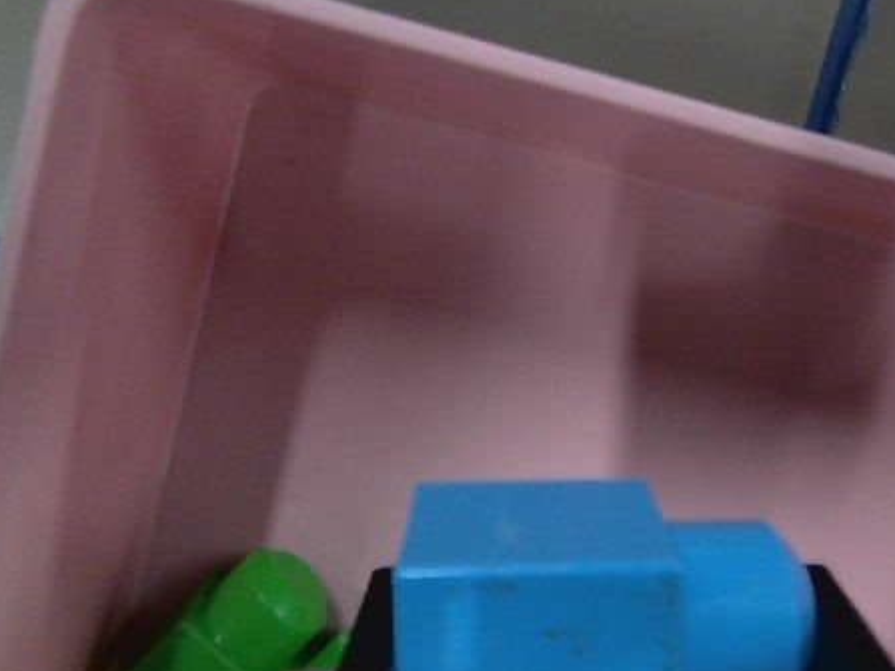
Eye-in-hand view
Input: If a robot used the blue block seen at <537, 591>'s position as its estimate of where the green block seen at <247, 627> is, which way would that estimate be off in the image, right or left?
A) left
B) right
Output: B
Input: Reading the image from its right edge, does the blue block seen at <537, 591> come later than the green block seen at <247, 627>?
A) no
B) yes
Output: A
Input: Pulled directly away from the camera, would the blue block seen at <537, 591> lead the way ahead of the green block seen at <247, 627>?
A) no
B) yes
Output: A
